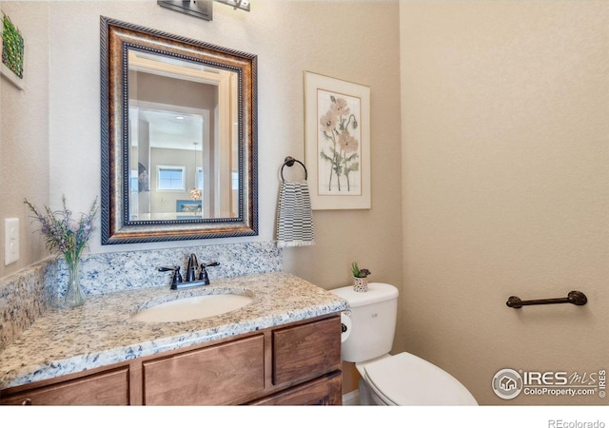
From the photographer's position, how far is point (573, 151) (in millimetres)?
1110

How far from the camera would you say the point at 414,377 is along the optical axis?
1.23 m

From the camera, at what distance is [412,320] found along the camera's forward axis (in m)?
1.79

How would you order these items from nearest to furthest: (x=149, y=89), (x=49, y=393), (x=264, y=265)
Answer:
1. (x=49, y=393)
2. (x=149, y=89)
3. (x=264, y=265)

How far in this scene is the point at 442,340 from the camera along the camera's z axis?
161cm

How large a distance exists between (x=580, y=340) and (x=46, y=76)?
216cm

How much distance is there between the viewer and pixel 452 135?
1.54 m

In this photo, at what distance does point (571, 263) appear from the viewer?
1.12 m

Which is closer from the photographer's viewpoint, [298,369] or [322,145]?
[298,369]

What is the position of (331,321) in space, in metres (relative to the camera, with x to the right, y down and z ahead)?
(0.09, 0.35, 0.94)

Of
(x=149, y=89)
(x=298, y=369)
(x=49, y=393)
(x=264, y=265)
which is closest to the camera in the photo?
(x=49, y=393)

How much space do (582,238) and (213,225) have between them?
57.6 inches

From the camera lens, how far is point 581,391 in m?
1.11

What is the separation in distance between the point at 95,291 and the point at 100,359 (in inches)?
19.8

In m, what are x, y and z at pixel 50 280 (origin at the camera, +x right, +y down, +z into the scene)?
(-0.83, 0.22, 0.94)

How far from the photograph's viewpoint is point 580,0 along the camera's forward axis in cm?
109

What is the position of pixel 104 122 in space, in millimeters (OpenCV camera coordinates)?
(-729, -334, 1040)

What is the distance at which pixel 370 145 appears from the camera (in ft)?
5.55

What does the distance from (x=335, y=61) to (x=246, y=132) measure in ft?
2.26

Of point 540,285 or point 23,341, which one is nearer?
point 23,341

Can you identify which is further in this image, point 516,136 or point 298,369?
point 516,136

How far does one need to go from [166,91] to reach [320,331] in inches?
42.9

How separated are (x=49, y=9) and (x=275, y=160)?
944 mm
